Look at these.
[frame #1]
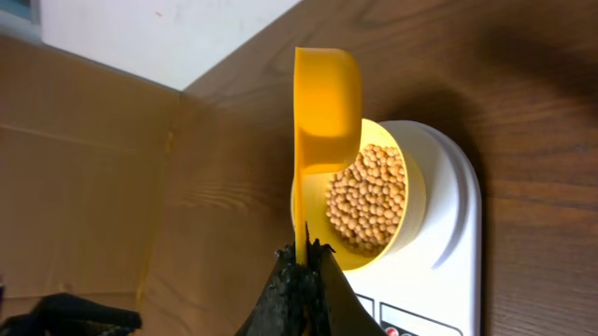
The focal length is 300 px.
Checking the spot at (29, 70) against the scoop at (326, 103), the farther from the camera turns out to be the spot at (29, 70).
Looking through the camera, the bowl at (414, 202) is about 20 cm away.
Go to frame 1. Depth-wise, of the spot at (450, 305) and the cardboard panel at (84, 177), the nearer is the spot at (450, 305).
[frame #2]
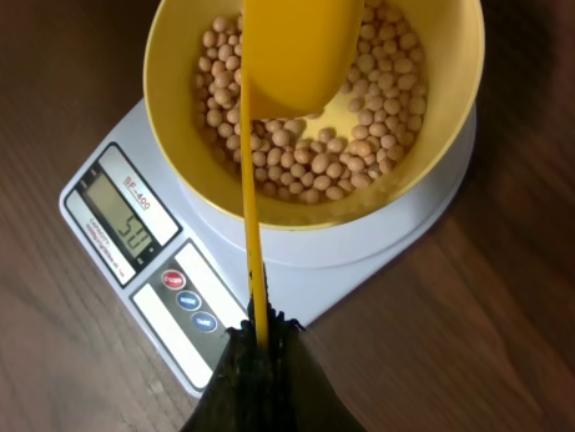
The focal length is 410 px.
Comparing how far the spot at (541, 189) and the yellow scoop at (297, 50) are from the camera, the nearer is the yellow scoop at (297, 50).
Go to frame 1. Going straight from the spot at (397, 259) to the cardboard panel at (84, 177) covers 84 cm.
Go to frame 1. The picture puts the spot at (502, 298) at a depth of 21 cm.
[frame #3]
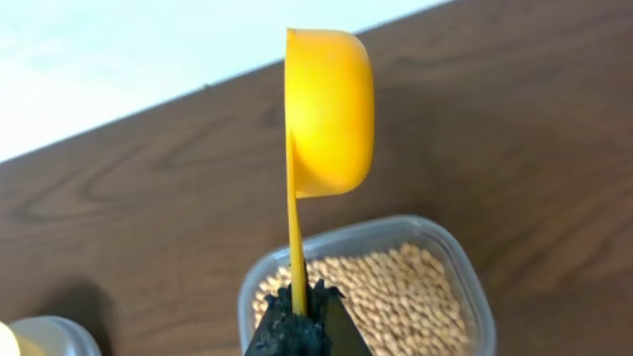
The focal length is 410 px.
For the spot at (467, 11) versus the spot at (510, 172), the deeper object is the spot at (467, 11).
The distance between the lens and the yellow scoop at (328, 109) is 12 cm.
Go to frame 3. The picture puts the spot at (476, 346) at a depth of 25 cm.
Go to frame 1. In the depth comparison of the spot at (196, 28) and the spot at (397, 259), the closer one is the spot at (397, 259).
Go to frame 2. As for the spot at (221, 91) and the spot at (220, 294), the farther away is the spot at (220, 294).
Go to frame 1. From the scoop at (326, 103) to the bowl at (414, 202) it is 12 cm.
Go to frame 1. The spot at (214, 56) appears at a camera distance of 72 cm.
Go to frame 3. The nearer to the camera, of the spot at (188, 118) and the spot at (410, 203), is the spot at (410, 203).
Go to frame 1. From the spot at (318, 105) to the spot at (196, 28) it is 61 cm.
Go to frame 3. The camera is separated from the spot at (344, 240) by 30 cm.
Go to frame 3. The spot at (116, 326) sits 38 cm from the camera.
